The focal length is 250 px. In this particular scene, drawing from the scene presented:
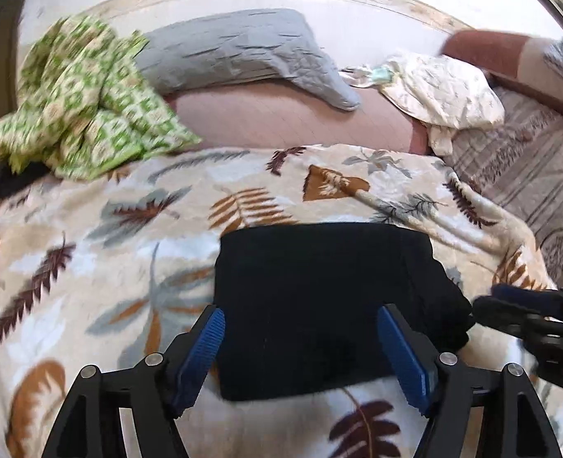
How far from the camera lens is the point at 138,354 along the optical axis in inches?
7.08

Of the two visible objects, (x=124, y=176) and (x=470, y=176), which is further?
(x=470, y=176)

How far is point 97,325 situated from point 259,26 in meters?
0.664

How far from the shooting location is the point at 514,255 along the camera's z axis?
0.974 ft

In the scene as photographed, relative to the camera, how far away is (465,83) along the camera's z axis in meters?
0.583

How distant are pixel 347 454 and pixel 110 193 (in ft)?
1.693

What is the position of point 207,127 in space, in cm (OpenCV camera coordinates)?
(-18.9, -25.6, 59.0)

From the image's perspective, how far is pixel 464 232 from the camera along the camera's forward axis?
0.367m

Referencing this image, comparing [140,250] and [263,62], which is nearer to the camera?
[140,250]

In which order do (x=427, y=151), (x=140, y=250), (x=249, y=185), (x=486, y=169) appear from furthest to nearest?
(x=427, y=151) > (x=486, y=169) > (x=249, y=185) > (x=140, y=250)

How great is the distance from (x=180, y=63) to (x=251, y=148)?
0.294m

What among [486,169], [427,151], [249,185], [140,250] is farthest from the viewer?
[427,151]

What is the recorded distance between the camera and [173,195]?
0.377 m

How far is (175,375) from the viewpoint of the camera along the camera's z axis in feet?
0.215

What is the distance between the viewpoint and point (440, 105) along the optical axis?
0.643 metres

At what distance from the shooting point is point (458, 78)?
0.592 m

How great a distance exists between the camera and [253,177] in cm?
40.5

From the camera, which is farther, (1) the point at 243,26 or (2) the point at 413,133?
(2) the point at 413,133

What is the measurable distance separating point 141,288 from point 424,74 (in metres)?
0.955

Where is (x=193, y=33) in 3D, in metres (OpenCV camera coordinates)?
(-0.228, -0.486, 0.466)

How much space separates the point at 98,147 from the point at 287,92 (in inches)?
17.70

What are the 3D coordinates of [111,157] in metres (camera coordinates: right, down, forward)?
(-0.379, -0.162, 0.456)

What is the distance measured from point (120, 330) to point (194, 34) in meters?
0.642
